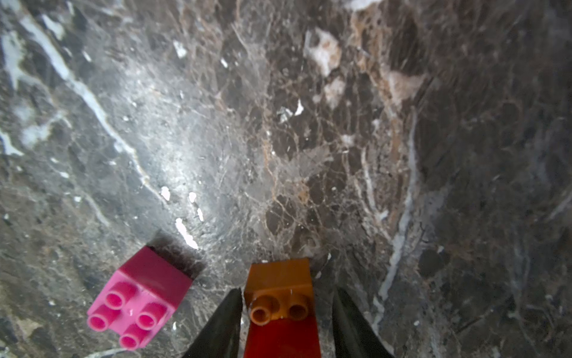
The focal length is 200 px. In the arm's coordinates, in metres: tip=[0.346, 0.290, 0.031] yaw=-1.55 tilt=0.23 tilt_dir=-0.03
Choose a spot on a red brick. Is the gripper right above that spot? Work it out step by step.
Red brick: at (281, 337)
Going straight down, the gripper lands at: (284, 298)
Offset right in the image ≈ -0.001 m
Offset up in the image ≈ -0.009 m
Image right, in the arm's axes = (cos(yaw), sin(yaw)) = (cos(-1.55), sin(-1.55)) = (0.021, -1.000)
Image up, in the arm's axes = (-sin(yaw), cos(yaw)) = (1.000, 0.021)
Move = offset right × image right + offset up × image up = -0.001 × (0.021, -1.000) + (-0.009) × (1.000, 0.021) = (-0.009, 0.001) m
Goal = tip + move = (0.346, 0.290) + (-0.009, 0.001) = (0.337, 0.291) m
Distance to move = √((-0.009)² + 0.001²) = 0.009 m
Lined up (within 0.02 m)? 0.009 < 0.02, so yes
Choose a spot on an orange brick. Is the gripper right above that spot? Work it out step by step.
Orange brick: at (279, 279)
Going straight down, the gripper lands at: (284, 298)
Offset right in the image ≈ -0.003 m
Offset up in the image ≈ 0.008 m
Image right, in the arm's axes = (cos(yaw), sin(yaw)) = (cos(-1.55), sin(-1.55)) = (0.021, -1.000)
Image up, in the arm's axes = (-sin(yaw), cos(yaw)) = (1.000, 0.021)
Move = offset right × image right + offset up × image up = -0.003 × (0.021, -1.000) + 0.008 × (1.000, 0.021) = (0.008, 0.003) m
Goal = tip + move = (0.346, 0.290) + (0.008, 0.003) = (0.354, 0.293) m
Distance to move = √(0.008² + 0.003²) = 0.009 m
Lined up (within 0.02 m)? 0.009 < 0.02, so yes
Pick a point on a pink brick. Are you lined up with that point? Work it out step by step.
Pink brick: at (139, 300)
Going straight down, the gripper lands at: (284, 298)
Offset right in the image ≈ -0.068 m
Offset up in the image ≈ 0.000 m
Image right, in the arm's axes = (cos(yaw), sin(yaw)) = (cos(-1.55), sin(-1.55)) = (0.021, -1.000)
Image up, in the arm's axes = (-sin(yaw), cos(yaw)) = (1.000, 0.021)
Move = offset right × image right + offset up × image up = -0.068 × (0.021, -1.000) + 0.000 × (1.000, 0.021) = (-0.001, 0.068) m
Goal = tip + move = (0.346, 0.290) + (-0.001, 0.068) = (0.345, 0.358) m
Distance to move = √((-0.001)² + 0.068²) = 0.068 m
Lined up (within 0.02 m)? 0.068 ≥ 0.02, so no
